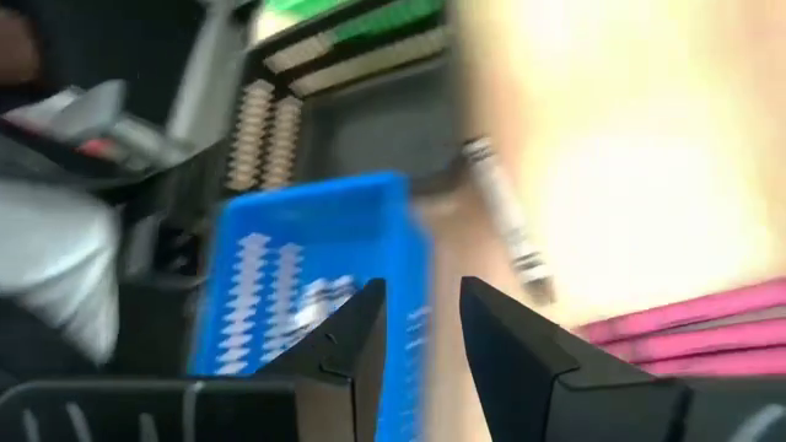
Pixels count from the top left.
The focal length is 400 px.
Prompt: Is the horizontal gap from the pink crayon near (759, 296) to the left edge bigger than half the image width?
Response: yes

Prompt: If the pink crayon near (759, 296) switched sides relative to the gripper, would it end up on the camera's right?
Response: no

